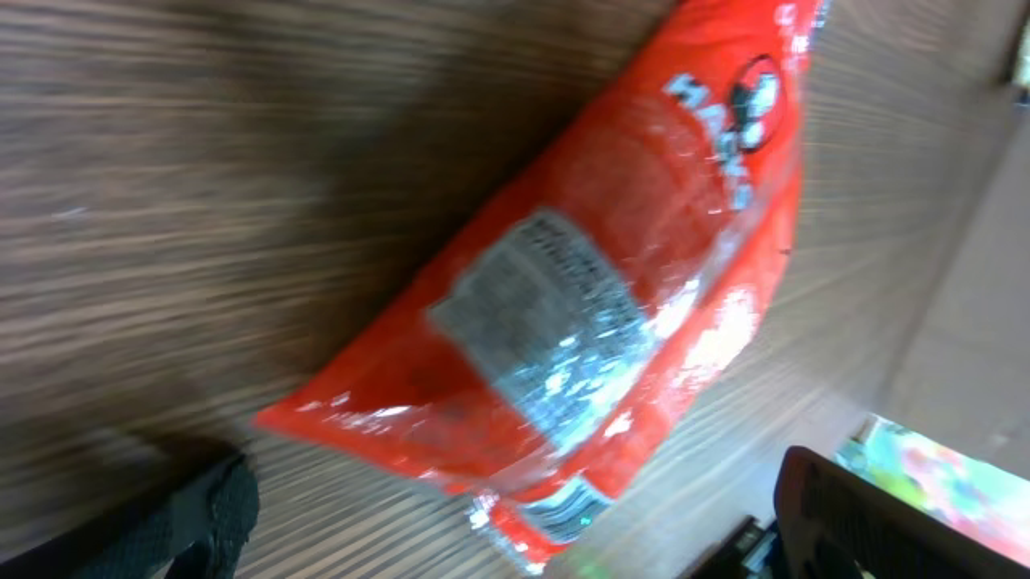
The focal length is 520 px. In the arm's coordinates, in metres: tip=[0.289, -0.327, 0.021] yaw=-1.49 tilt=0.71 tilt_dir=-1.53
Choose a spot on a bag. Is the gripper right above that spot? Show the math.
Bag: pixel (512, 388)
Going straight down, the gripper lands at: (493, 459)
Error right in the picture ≈ 0.004 m
Error up in the picture ≈ 0.015 m
Picture right, in the arm's axes = (cos(yaw), sin(yaw)) = (cos(-1.49), sin(-1.49)) = (0.081, -0.997)
Picture up, in the arm's axes = (-sin(yaw), cos(yaw)) = (0.997, 0.081)
Move = error right · picture right + error up · picture up = 0.004 · (0.081, -0.997) + 0.015 · (0.997, 0.081) = (0.015, -0.003) m
Goal = tip + move = (0.289, -0.327) + (0.015, -0.003) = (0.304, -0.330) m
Length of the move = √(0.015² + (-0.003)²) = 0.015 m
Lined up (within 0.02 m)? 0.015 < 0.02, so yes
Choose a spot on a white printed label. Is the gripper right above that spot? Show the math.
White printed label: pixel (541, 319)
Going straight down, the gripper lands at: (493, 459)
Error right in the picture ≈ 0.011 m
Error up in the picture ≈ 0.026 m
Picture right, in the arm's axes = (cos(yaw), sin(yaw)) = (cos(-1.49), sin(-1.49)) = (0.081, -0.997)
Picture up, in the arm's axes = (-sin(yaw), cos(yaw)) = (0.997, 0.081)
Move = error right · picture right + error up · picture up = 0.011 · (0.081, -0.997) + 0.026 · (0.997, 0.081) = (0.027, -0.009) m
Goal = tip + move = (0.289, -0.327) + (0.027, -0.009) = (0.316, -0.336) m
Length of the move = √(0.027² + (-0.009)²) = 0.028 m
Lined up (within 0.02 m)? 0.028 ≥ 0.02, so no
